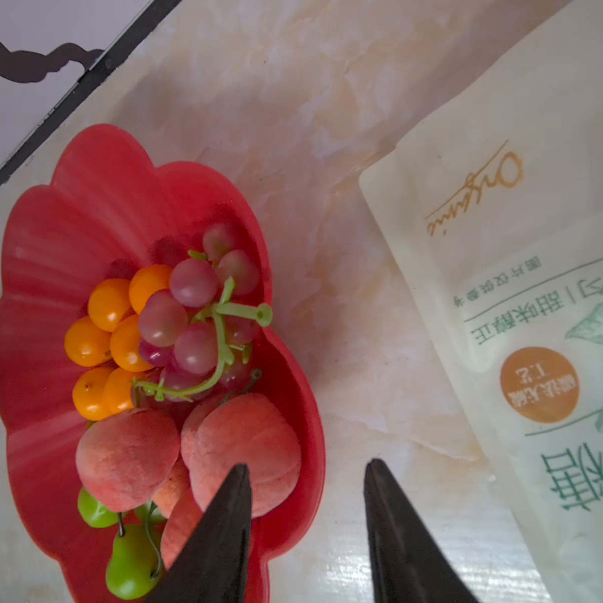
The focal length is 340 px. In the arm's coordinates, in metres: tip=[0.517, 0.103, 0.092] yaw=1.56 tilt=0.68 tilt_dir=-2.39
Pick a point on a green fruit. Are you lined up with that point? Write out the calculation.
Green fruit: at (134, 570)
Going straight down, the gripper lands at: (381, 401)
Error right in the image ~ -0.121 m
Error up in the image ~ -0.090 m
Image right, in the arm's axes = (cos(yaw), sin(yaw)) = (cos(1.56), sin(1.56)) = (0.011, 1.000)
Image up, in the arm's axes = (-sin(yaw), cos(yaw)) = (-1.000, 0.011)
Move = error right * image right + error up * image up = -0.121 * (0.011, 1.000) + (-0.090) * (-1.000, 0.011) = (0.089, -0.122) m
Target = tip + move = (0.517, 0.103) + (0.089, -0.122) = (0.606, -0.019) m
Length of the move = sqrt(0.089**2 + (-0.122)**2) = 0.151 m
Lined up (within 0.02 m)? 0.151 >= 0.02, so no
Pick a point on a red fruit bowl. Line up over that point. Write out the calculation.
Red fruit bowl: at (120, 214)
Going straight down, the gripper lands at: (381, 401)
Error right in the image ~ -0.145 m
Error up in the image ~ 0.091 m
Image right, in the arm's axes = (cos(yaw), sin(yaw)) = (cos(1.56), sin(1.56)) = (0.011, 1.000)
Image up, in the arm's axes = (-sin(yaw), cos(yaw)) = (-1.000, 0.011)
Move = error right * image right + error up * image up = -0.145 * (0.011, 1.000) + 0.091 * (-1.000, 0.011) = (-0.093, -0.144) m
Target = tip + move = (0.517, 0.103) + (-0.093, -0.144) = (0.424, -0.041) m
Length of the move = sqrt((-0.093)**2 + (-0.144)**2) = 0.171 m
Lined up before moving (within 0.02 m)? 0.171 >= 0.02, so no
